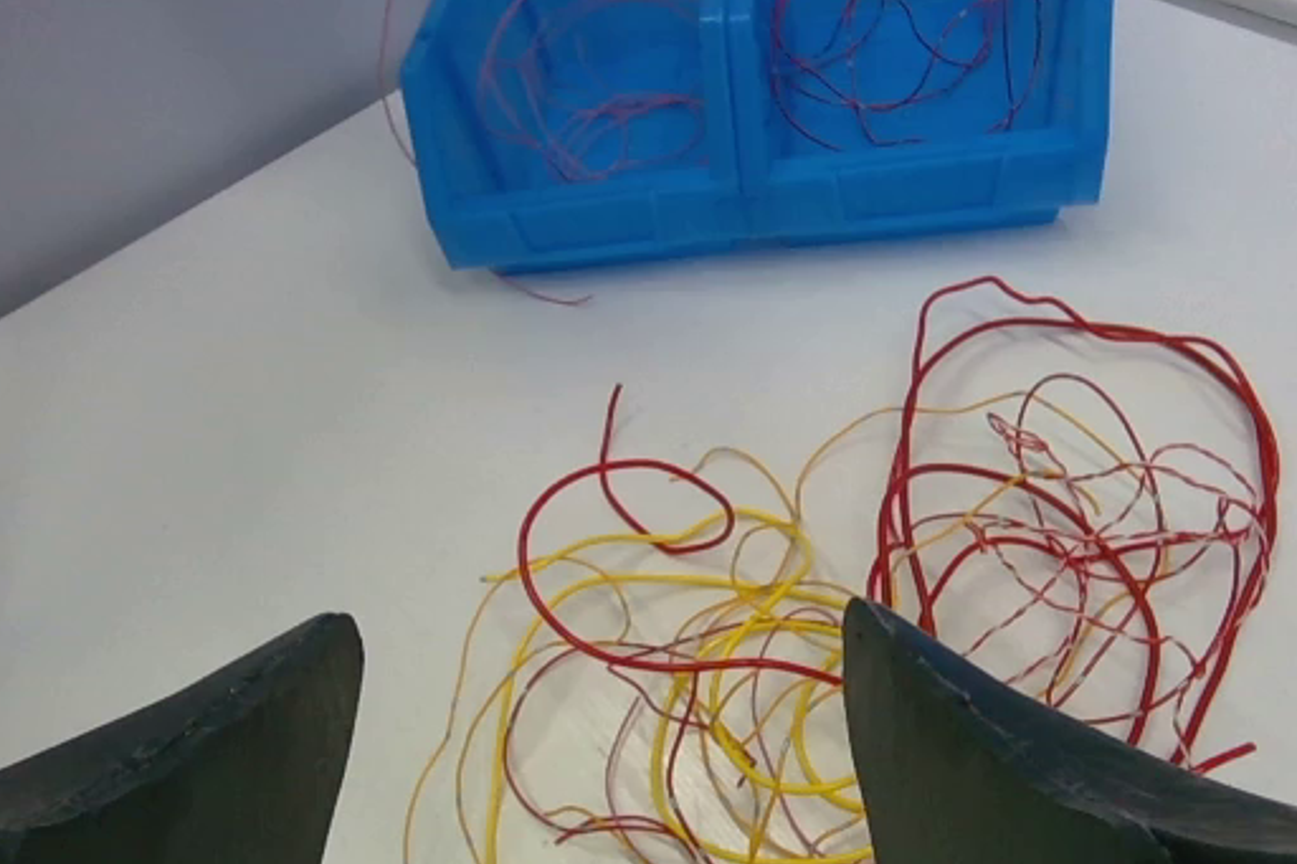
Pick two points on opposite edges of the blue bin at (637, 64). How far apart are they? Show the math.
Real span ~ 30.3 cm
Opposite edges: (404, 79), (1108, 79)
Apparent span = 1108 - 404 = 704 px
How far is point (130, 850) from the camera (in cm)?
8.2
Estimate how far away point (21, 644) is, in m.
0.45
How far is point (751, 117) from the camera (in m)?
0.43
